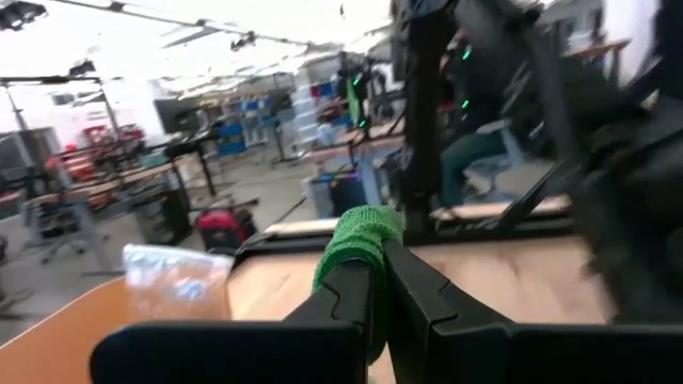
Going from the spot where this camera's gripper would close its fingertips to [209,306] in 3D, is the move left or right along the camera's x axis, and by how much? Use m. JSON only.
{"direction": "left", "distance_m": 0.159}

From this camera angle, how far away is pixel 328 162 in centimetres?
255.5

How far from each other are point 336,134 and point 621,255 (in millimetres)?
2286

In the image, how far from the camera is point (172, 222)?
3.60m

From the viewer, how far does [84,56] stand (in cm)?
417.2

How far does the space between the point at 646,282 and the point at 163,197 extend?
12.768 ft

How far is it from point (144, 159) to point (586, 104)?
400.2 centimetres

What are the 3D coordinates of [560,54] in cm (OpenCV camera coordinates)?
(18.0, -11.6, 28.3)

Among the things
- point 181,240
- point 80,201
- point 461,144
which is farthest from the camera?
point 181,240

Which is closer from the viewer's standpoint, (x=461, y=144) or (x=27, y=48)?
(x=461, y=144)

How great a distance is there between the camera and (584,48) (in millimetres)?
3612

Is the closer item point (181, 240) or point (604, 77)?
point (604, 77)

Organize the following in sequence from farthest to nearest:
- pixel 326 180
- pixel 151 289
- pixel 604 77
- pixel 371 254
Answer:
1. pixel 326 180
2. pixel 151 289
3. pixel 604 77
4. pixel 371 254

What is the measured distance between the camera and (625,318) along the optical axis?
0.23 metres

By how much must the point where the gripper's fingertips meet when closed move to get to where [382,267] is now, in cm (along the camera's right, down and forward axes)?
(0.0, -0.1, -2.1)

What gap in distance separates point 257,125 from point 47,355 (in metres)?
5.14

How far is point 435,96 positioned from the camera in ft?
1.60

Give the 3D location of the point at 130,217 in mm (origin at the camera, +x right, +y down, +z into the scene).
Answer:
(-2272, 237, 3663)

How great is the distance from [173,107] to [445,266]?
14.577 ft

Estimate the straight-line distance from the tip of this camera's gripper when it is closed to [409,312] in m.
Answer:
0.04

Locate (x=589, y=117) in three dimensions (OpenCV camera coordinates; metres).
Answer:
(0.176, -0.055, 0.245)

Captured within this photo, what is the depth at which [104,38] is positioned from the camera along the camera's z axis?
423.7 centimetres

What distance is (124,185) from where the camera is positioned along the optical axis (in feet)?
10.44

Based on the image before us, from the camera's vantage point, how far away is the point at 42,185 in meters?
3.40

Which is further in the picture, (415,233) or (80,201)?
(80,201)

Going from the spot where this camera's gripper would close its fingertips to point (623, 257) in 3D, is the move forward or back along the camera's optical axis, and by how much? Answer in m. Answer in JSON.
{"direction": "forward", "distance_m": 0.112}

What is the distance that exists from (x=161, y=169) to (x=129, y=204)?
1.514 ft
